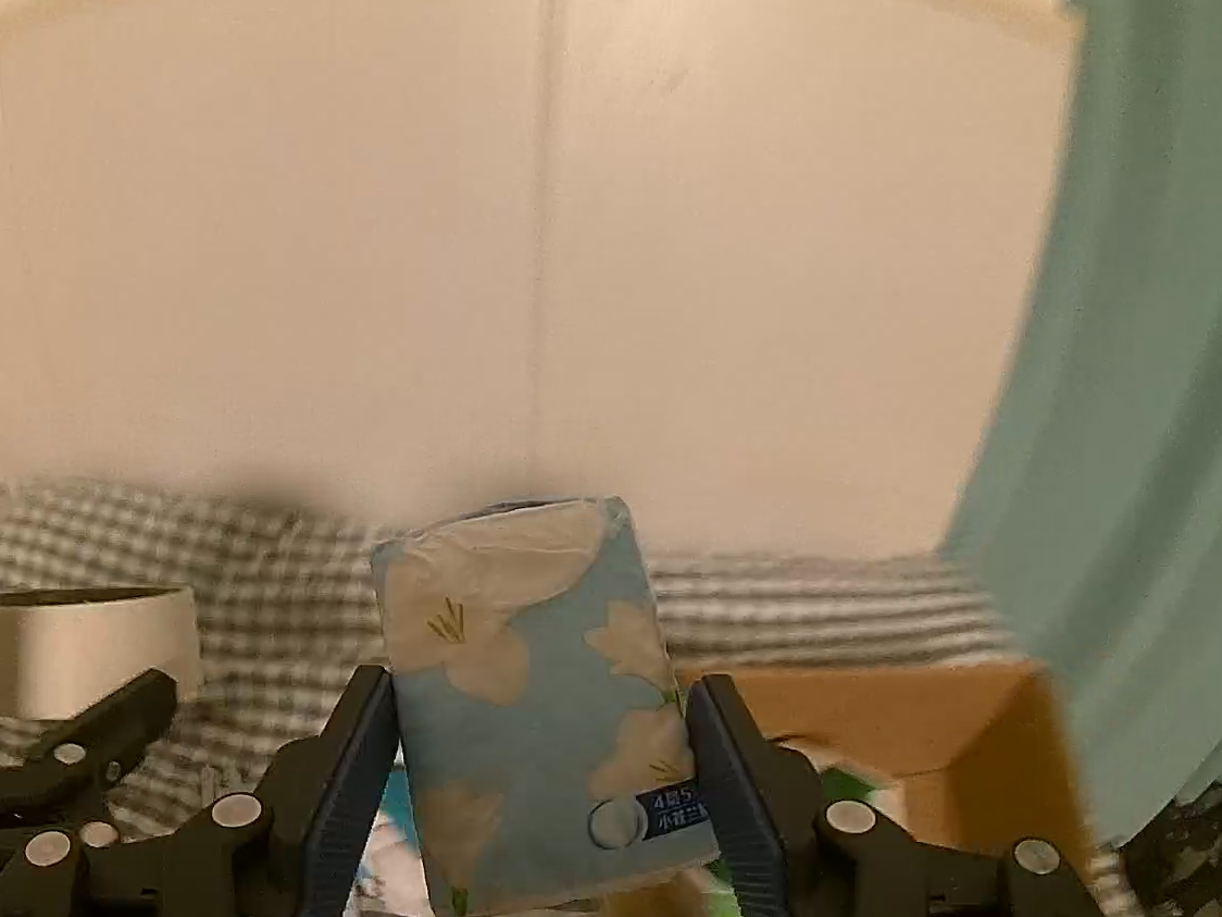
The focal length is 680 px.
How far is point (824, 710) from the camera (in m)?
0.281
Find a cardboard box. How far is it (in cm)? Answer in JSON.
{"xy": [970, 740], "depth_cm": 30.1}
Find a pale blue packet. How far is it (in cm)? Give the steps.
Pixel: (541, 710)
Edge pixels: (402, 733), (671, 672)
Size in pixels = sqrt((671 - 402)**2 + (733 - 672)**2) = 276 px
True size ~ 4.8 cm
Depth = focal length * true size / size in pixels = 680 * 4.8 / 276 = 11.8 cm
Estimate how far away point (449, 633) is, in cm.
11.6
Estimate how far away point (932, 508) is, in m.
0.436
